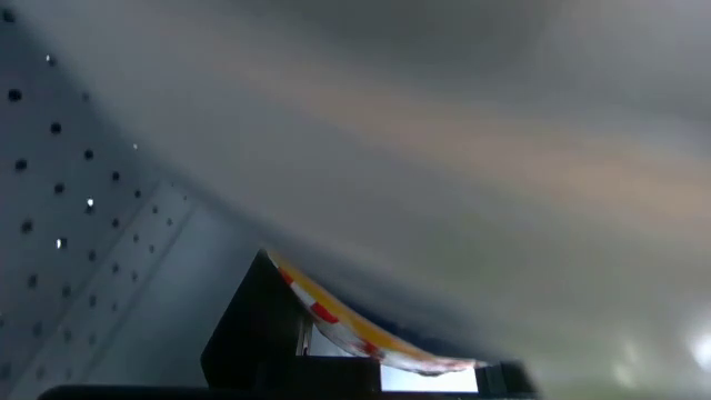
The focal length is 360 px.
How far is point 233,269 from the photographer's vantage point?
28.6 centimetres
